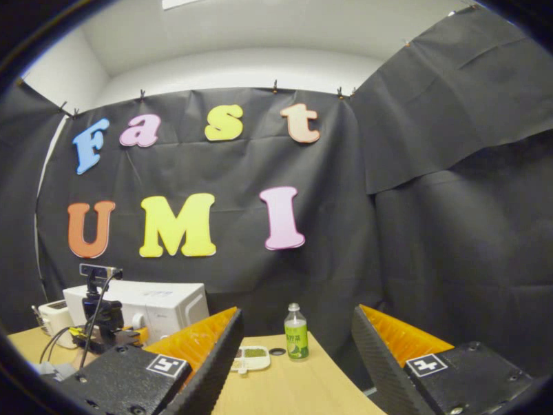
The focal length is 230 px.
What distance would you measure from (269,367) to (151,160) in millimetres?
1119

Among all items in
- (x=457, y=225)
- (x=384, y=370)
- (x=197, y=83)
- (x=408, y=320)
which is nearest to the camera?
(x=384, y=370)

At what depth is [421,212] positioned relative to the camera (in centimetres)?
66.2

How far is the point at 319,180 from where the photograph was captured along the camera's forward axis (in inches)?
40.01

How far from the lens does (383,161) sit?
0.892 meters

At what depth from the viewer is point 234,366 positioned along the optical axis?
1.504 ft

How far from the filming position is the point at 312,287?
899 millimetres

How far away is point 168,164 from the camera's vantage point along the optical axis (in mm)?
992

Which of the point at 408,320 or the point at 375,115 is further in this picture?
the point at 375,115

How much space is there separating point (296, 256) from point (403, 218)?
48.6cm

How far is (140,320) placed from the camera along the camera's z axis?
397mm

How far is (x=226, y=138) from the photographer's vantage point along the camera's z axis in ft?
3.472

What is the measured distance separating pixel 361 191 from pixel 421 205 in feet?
1.193

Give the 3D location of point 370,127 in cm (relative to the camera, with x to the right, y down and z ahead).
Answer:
(47.1, -47.4, 99.5)

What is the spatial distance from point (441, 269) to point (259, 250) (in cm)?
71.5

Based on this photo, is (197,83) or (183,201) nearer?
(183,201)

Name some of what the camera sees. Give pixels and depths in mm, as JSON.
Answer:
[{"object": "tray", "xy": [253, 358], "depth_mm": 511}]

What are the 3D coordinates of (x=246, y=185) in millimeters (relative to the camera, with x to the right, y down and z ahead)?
(-137, -114, 1005)
